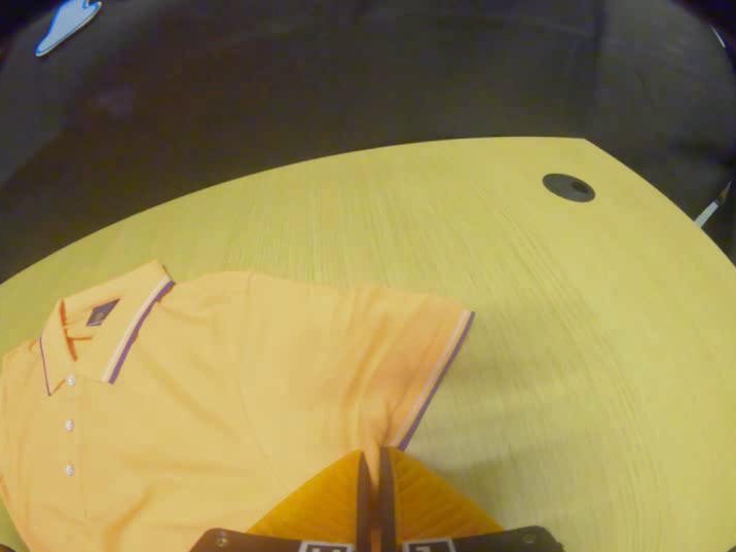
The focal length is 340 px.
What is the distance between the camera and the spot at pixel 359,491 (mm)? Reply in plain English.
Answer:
Its depth is about 92 millimetres.
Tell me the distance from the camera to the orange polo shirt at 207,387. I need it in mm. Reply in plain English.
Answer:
Roughly 167 millimetres.
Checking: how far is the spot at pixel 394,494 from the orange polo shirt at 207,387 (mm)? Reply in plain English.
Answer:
It comes to 132 millimetres.
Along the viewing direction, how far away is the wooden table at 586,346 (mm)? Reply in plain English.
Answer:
149 millimetres.
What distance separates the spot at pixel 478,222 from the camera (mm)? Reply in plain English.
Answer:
I'd estimate 247 millimetres.
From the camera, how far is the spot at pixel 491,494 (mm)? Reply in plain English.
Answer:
It's about 102 millimetres away.
